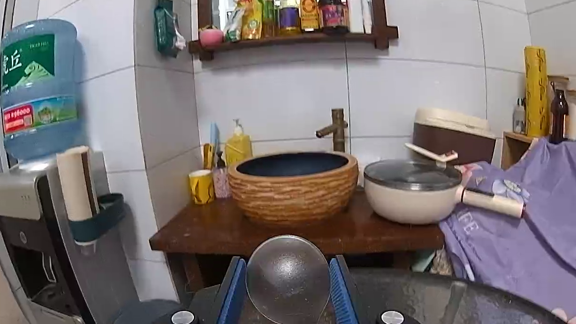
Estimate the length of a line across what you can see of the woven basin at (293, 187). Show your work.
Physical span ≈ 34.0 cm
Edges: (230, 191), (356, 185)
Apparent span = √((356 − 230)² + (191 − 185)²) = 126 px
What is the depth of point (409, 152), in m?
1.043
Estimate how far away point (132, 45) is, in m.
0.655
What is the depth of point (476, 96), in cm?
96.5
